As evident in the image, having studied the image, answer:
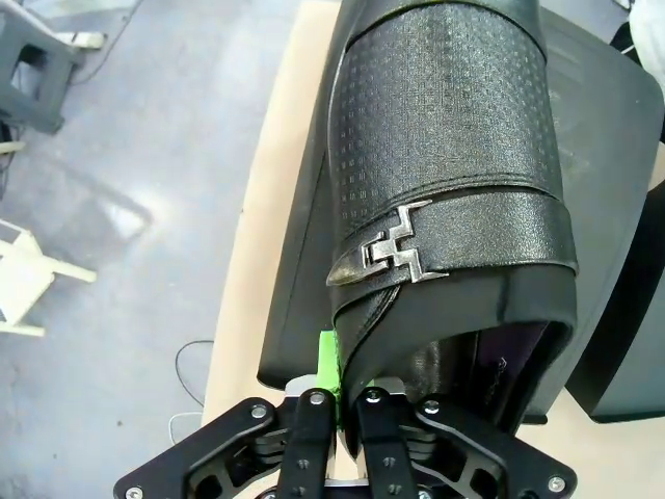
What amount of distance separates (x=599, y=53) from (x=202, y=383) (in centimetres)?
131.7

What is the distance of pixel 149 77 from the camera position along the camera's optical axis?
111.4 centimetres

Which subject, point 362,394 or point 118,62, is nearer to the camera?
point 362,394

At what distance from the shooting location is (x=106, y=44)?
3.598 ft

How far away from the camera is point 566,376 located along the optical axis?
0.706 ft

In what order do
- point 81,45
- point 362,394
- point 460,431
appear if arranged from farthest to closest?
point 81,45
point 362,394
point 460,431

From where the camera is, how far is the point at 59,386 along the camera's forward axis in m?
1.169

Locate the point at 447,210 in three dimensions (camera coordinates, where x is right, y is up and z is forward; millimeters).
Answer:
(30, 11, 93)

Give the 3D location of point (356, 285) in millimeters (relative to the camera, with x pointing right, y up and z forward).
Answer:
(7, -9, 106)

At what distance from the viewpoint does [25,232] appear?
949 millimetres

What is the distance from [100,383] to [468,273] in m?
1.494

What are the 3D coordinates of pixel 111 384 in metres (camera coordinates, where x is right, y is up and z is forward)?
(-0.821, -0.485, 1.173)

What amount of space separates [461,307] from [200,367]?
4.094 ft

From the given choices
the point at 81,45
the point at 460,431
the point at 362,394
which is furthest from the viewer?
the point at 81,45

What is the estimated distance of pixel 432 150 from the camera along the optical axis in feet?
0.319

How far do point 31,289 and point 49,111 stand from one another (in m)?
0.649

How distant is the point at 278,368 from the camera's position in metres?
0.212

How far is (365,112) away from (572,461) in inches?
16.07

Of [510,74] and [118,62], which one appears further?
[118,62]

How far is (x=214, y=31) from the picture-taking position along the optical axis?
111.3 cm

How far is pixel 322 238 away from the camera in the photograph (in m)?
0.189

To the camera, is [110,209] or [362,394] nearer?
[362,394]

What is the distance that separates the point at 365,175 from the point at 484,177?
0.035m
